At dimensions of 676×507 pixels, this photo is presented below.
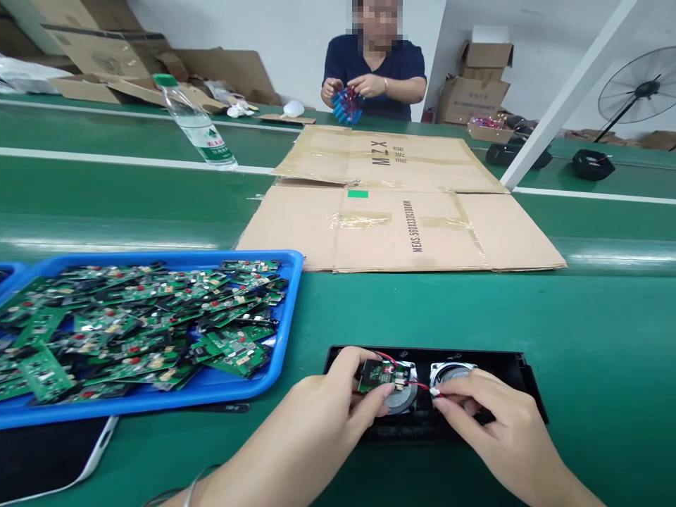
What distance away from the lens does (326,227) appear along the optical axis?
0.489 meters

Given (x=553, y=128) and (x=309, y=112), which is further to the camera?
(x=309, y=112)

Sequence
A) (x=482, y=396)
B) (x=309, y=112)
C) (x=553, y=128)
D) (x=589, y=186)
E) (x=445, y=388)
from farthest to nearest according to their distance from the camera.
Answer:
(x=309, y=112)
(x=589, y=186)
(x=553, y=128)
(x=445, y=388)
(x=482, y=396)

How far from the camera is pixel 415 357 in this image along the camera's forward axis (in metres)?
0.286

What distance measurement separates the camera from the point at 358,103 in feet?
3.008

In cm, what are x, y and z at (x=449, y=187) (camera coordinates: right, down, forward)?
(30.9, -24.9, 57.0)

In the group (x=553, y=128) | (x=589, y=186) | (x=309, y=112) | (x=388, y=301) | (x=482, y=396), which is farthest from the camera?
(x=309, y=112)

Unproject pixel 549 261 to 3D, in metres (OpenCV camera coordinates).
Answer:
(0.427, 0.024, 0.354)

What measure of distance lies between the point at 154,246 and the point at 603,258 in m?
0.940

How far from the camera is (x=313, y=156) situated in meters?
0.717

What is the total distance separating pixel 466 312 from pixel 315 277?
0.262 meters

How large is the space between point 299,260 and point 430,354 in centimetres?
27.0

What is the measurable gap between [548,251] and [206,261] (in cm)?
64.3

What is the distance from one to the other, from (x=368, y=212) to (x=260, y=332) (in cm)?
35.5

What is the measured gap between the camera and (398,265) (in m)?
0.394

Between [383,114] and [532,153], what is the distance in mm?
1013

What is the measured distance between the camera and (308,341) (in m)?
0.329

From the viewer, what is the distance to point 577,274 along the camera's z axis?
0.343 meters

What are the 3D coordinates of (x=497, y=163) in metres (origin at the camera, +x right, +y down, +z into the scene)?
(0.555, -0.429, 0.666)

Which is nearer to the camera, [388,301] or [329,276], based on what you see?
[388,301]

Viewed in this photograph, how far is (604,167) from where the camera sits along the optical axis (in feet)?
1.893

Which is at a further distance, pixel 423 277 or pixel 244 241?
pixel 244 241

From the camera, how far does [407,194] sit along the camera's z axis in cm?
55.0
